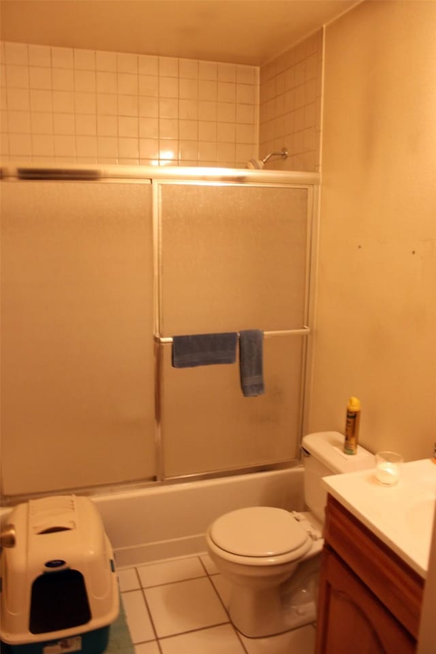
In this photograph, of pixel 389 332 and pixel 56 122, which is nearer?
pixel 389 332

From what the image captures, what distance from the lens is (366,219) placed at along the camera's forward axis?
78.6 inches

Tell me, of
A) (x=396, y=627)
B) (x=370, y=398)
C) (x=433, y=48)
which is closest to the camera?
(x=396, y=627)

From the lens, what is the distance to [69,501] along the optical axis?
1987 millimetres

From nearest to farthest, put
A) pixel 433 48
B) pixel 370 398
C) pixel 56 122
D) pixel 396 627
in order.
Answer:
1. pixel 396 627
2. pixel 433 48
3. pixel 370 398
4. pixel 56 122

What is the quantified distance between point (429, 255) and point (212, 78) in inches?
67.7

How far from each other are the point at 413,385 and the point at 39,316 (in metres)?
1.45

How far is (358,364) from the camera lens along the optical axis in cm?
209

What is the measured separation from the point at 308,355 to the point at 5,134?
188 cm

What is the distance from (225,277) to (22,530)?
1272mm

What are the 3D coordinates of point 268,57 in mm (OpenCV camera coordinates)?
(261, -1403, 2643)

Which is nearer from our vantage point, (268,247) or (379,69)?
(379,69)

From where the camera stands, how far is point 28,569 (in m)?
1.64

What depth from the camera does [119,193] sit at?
2.05 meters

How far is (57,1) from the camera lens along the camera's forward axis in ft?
6.51

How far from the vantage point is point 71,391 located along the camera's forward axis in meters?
2.15

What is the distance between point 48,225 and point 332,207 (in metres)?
1.20

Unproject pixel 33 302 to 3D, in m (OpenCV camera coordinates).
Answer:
(-0.74, -0.10, 2.04)

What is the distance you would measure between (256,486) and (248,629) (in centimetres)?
67

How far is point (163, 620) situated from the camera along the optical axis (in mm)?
1962

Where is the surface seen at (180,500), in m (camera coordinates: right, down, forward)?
(-0.17, 0.80, 2.33)

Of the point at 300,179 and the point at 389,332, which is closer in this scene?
the point at 389,332

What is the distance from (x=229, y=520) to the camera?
1.94 meters
